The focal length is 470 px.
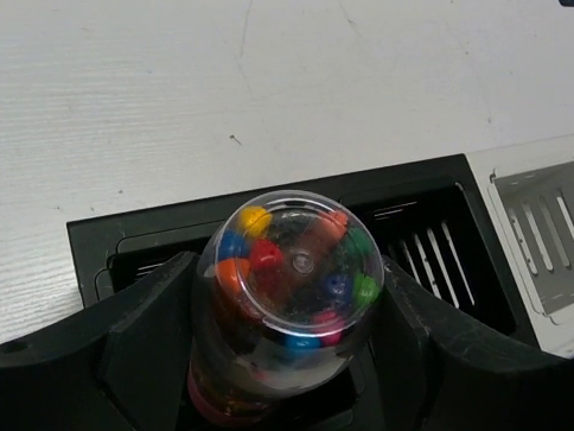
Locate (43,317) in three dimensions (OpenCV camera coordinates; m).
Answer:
(-0.136, 0.057, 0.262)

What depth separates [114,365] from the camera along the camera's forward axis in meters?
0.083

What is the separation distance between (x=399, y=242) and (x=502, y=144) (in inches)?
9.61

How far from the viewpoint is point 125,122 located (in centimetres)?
31.4

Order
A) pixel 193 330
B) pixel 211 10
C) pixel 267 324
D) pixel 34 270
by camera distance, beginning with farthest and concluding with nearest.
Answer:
pixel 211 10 > pixel 34 270 > pixel 193 330 > pixel 267 324

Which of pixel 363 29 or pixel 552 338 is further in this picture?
pixel 363 29

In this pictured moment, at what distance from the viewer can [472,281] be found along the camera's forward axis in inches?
9.24

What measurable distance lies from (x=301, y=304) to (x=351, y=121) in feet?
0.962

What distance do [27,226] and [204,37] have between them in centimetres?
18.8

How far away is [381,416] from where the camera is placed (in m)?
0.177

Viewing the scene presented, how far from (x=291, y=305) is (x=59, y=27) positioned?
0.297m

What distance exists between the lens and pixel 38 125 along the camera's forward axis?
0.294 meters

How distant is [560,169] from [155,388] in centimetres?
26.7

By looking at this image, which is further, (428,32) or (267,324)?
(428,32)

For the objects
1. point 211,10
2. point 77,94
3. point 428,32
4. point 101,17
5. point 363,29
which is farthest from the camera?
point 428,32

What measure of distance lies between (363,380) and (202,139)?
0.212 metres

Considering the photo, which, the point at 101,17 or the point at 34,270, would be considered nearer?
the point at 34,270

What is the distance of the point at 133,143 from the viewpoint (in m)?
0.312

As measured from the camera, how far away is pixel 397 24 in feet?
1.459

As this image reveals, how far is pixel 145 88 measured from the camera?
327 millimetres

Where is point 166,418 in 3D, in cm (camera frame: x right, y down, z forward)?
(-2.9, 5.0, 11.4)

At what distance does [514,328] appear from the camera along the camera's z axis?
217 mm

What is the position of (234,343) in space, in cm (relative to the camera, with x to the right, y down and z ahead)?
(-1.4, 3.3, 12.1)
